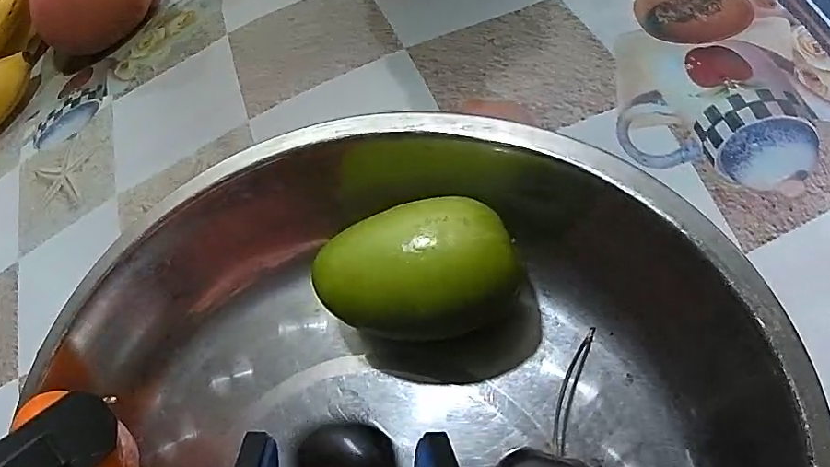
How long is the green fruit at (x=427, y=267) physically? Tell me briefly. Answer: around 52 millimetres
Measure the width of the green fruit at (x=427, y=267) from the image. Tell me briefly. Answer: Approximately 35 millimetres.
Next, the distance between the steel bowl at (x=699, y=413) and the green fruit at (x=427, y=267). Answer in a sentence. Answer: That's roughly 82 millimetres.
